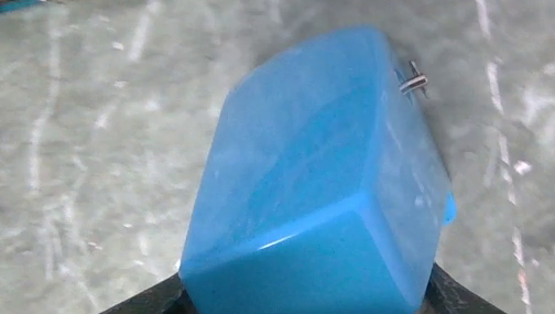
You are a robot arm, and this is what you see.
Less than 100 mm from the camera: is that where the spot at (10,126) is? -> No
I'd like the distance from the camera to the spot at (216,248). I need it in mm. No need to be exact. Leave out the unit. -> 101
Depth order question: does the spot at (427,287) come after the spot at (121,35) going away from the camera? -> No
